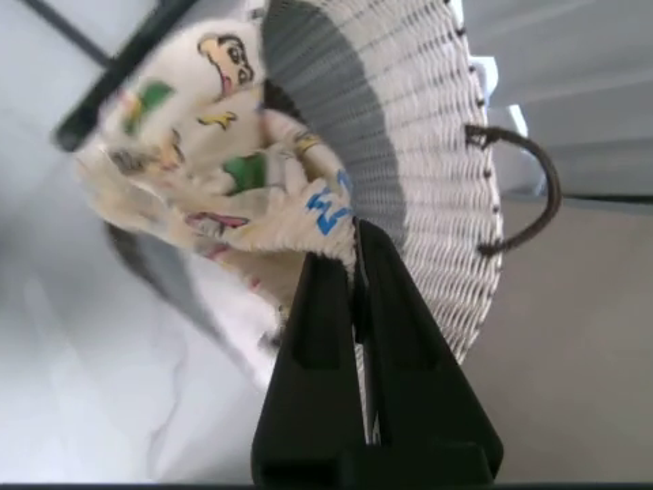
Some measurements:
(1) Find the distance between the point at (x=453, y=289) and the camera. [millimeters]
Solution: about 530 mm
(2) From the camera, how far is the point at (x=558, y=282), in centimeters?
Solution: about 108.2 cm
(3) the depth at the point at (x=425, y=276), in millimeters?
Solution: about 568 mm
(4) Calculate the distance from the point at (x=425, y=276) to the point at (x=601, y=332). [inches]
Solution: about 25.4 in
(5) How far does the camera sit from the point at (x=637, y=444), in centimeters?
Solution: about 85.0 cm
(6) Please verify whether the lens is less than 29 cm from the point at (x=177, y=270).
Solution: no
